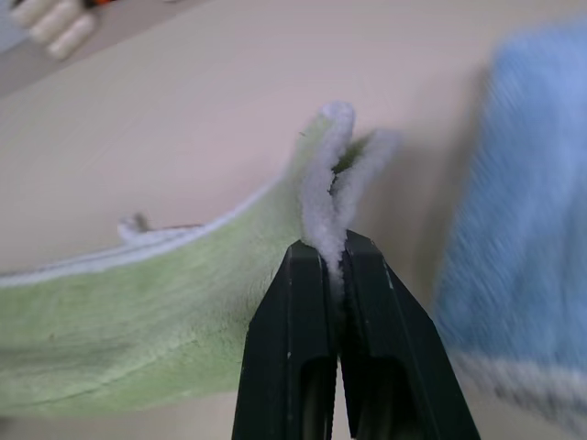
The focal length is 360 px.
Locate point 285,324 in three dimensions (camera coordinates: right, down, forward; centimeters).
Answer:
(-0.1, 1.8, 6.4)

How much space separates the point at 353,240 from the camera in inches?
3.24

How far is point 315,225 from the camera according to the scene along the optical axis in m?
0.085

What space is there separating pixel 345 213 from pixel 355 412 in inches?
1.81

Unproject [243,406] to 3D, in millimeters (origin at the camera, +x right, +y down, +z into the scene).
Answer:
(-7, 29, 55)

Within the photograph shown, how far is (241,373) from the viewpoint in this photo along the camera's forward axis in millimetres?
59

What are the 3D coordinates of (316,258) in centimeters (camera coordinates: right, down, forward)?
(0.6, 0.8, 7.6)

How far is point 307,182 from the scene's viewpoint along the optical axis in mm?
97

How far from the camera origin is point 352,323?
6.8cm

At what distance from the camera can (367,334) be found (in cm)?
6.2

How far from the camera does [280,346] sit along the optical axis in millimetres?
61

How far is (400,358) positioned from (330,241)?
0.030 metres

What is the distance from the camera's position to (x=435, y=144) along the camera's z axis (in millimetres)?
188

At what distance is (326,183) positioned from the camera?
3.83 inches

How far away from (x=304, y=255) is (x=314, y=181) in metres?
0.026
